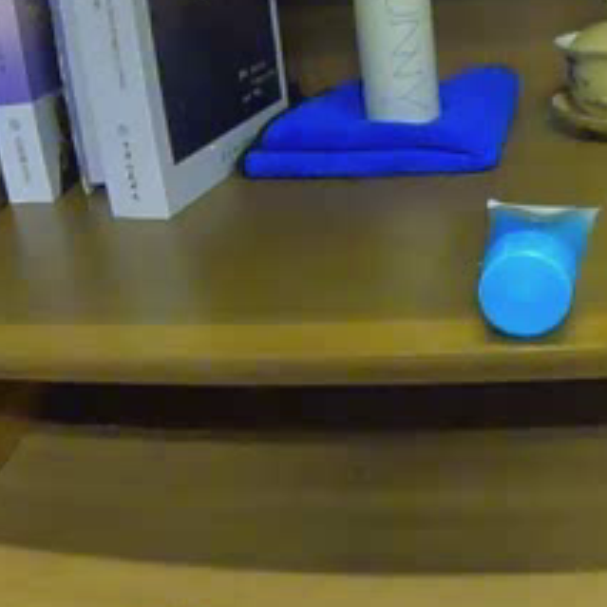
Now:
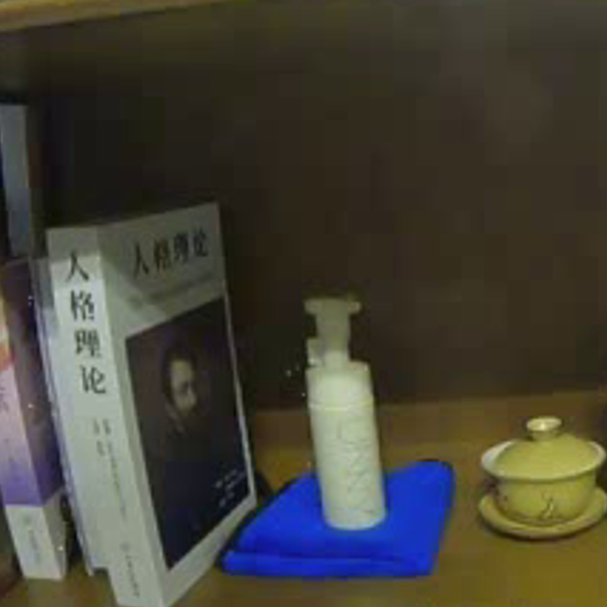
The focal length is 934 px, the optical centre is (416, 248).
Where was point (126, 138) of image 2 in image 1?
out of view
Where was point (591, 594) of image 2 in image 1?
out of view
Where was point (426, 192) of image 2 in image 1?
out of view
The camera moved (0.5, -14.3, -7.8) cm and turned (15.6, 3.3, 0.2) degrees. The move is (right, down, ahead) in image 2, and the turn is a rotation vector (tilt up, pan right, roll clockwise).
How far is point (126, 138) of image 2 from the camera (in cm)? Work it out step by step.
In image 1: out of view, so can't triangulate
Depth by eye ≈ 66.9 cm
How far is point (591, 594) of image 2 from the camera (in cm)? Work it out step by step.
In image 1: out of view, so can't triangulate
Depth by eye ≈ 49.8 cm
